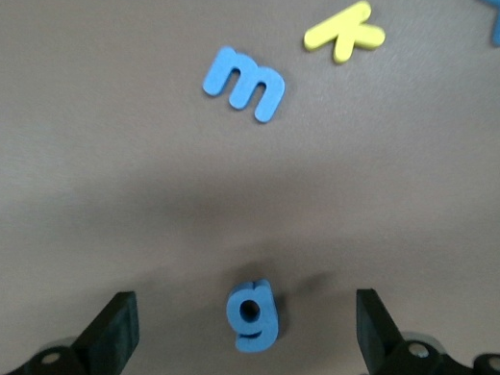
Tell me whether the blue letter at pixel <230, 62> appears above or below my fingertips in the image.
above

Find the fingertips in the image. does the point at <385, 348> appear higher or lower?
lower

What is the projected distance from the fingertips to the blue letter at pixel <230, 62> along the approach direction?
about 23 mm

